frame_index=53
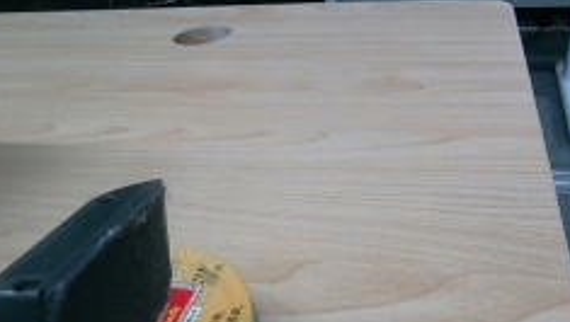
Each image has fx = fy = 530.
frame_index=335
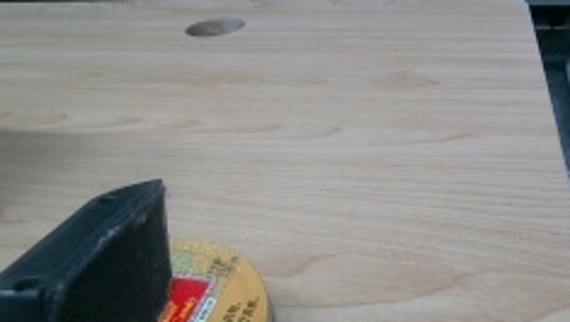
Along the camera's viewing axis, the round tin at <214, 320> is 14 centimeters out.
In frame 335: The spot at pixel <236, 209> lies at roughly 23 centimeters from the camera.
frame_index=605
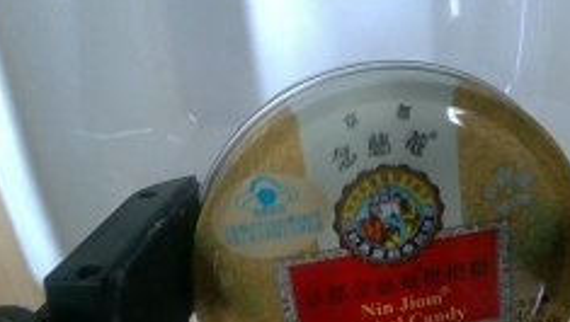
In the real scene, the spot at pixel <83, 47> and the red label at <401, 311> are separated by 18 centimeters, point to point.
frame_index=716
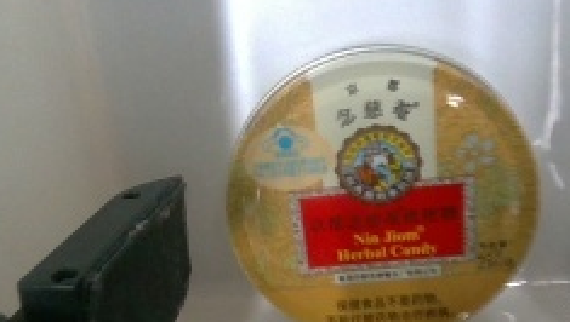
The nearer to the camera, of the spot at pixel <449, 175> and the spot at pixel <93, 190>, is the spot at pixel <449, 175>.
